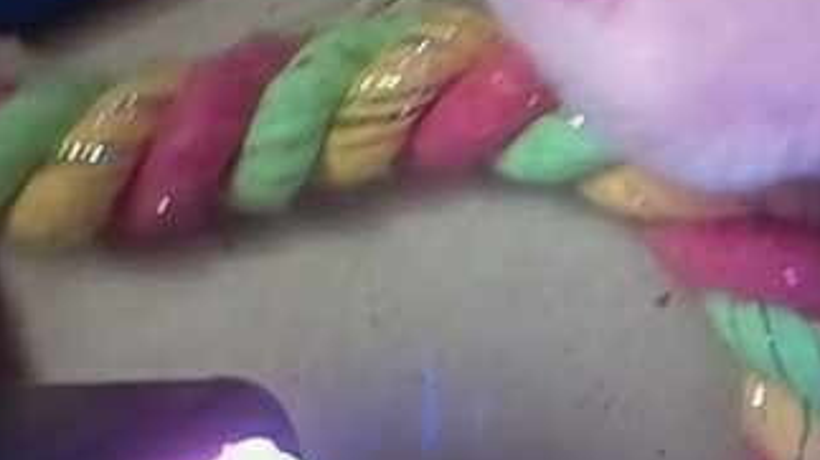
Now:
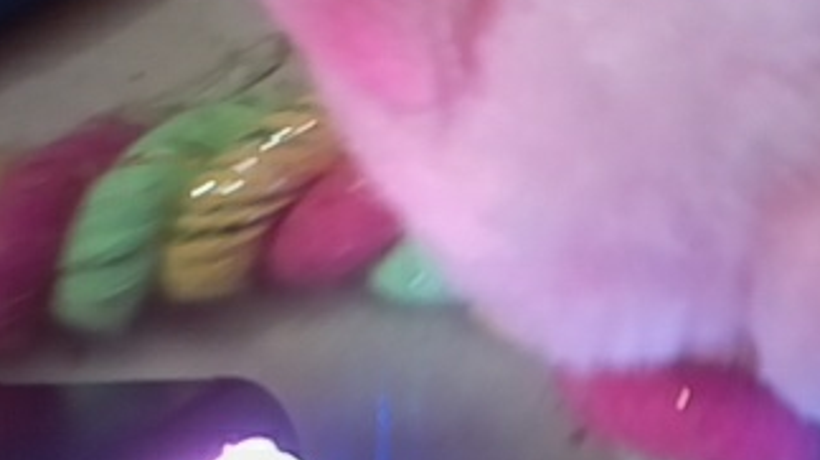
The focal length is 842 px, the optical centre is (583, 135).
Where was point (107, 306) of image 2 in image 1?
[279, 186]
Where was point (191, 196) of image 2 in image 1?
[359, 90]
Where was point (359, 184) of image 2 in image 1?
[498, 77]
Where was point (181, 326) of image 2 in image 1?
[323, 214]
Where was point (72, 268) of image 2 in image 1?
[253, 151]
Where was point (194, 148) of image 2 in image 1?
[352, 54]
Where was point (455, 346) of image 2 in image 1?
[556, 229]
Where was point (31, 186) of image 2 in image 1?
[214, 90]
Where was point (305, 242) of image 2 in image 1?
[451, 127]
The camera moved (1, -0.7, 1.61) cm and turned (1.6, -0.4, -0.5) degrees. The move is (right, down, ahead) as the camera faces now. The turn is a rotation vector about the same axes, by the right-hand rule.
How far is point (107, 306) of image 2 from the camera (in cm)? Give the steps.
Match in image 1: (279, 186)
Lens distortion: too large to triangulate
Depth by eye ≈ 7.0 cm
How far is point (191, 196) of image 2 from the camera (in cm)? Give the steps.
Match in image 1: (359, 90)
Lens distortion: small
Without the rotation = (359, 90) rotated by (-1.6, 0.4, 0.5) degrees = (366, 112)
Parallax in x = 366 - 191 = 175 px
Pixels from centre = 366 - 583 = -217 px
Depth = (focal length * move right - pixels from centre * move ahead) / parallax = (842 * 1 - (-217) * 1.61) / 175 = (842 - (-349.37)) / 175 = 1191.37 / 175 = 6.8 cm
